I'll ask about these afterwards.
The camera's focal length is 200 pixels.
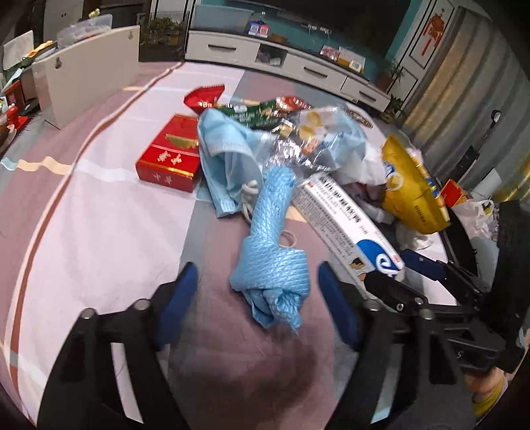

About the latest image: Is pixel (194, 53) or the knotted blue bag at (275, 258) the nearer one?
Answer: the knotted blue bag at (275, 258)
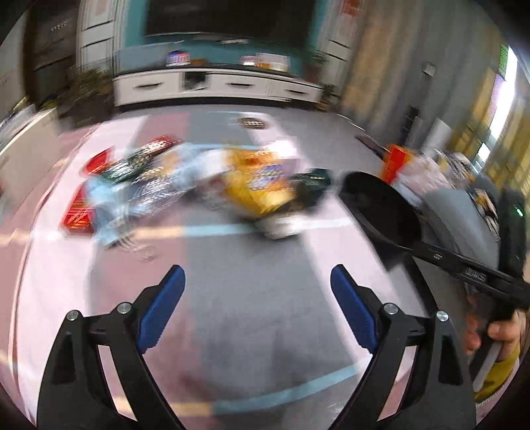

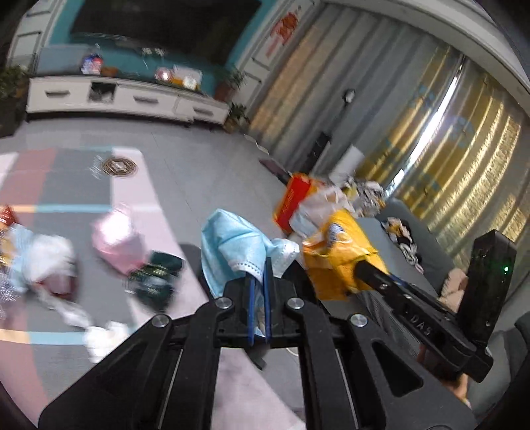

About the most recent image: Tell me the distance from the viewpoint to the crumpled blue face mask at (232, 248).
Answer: 117 mm
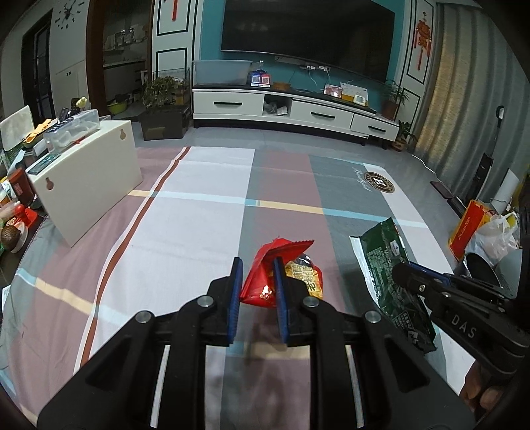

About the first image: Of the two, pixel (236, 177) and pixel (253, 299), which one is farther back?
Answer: pixel (236, 177)
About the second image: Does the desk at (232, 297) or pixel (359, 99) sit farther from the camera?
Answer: pixel (359, 99)
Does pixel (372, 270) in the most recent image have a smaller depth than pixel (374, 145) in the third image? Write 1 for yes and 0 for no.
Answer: 1
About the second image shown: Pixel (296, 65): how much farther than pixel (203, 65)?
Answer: 426 mm
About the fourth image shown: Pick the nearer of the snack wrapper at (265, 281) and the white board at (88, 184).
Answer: the snack wrapper
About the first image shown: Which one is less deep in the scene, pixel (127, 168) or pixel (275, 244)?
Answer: pixel (275, 244)
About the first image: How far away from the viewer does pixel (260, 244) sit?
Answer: 124 mm
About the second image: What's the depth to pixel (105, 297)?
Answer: 160 mm
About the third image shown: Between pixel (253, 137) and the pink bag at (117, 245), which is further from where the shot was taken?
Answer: pixel (253, 137)
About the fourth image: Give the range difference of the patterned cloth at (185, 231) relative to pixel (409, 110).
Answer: -1452 mm
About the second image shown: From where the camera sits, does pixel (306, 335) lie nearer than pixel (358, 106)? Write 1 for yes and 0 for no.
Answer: 1
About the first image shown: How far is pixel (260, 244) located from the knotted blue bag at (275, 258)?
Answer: 14 mm
